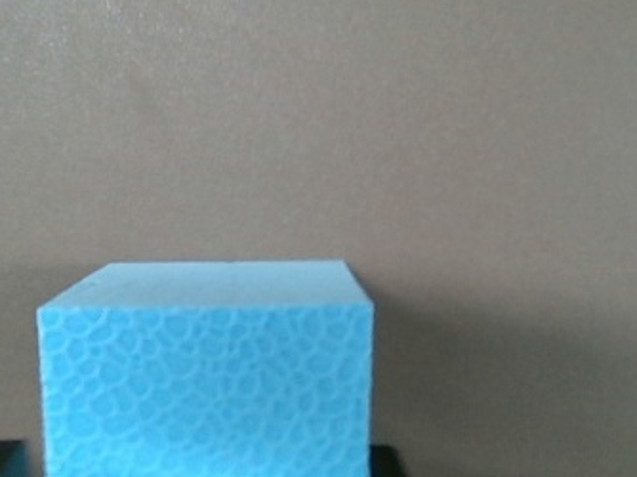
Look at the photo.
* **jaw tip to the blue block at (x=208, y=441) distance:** 0.04 metres
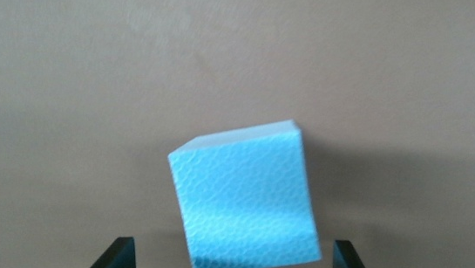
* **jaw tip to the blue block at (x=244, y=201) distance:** 0.03 metres
